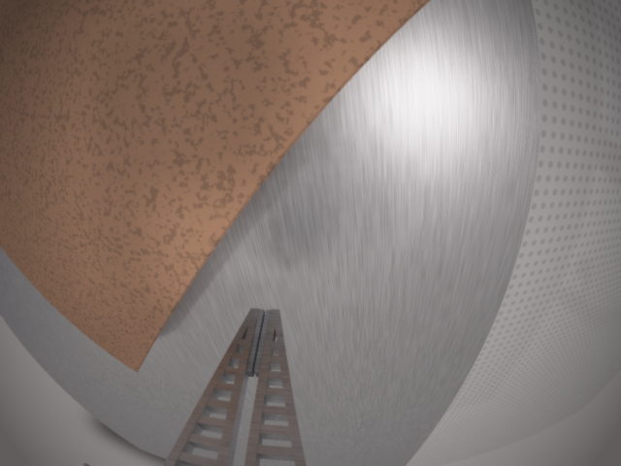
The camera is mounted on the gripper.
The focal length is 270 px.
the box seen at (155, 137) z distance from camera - 0.068 m
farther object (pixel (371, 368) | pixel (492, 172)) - Pixel (371, 368)
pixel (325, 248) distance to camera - 0.122 m
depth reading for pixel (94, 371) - 0.241 m
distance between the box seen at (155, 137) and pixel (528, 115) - 0.148 m
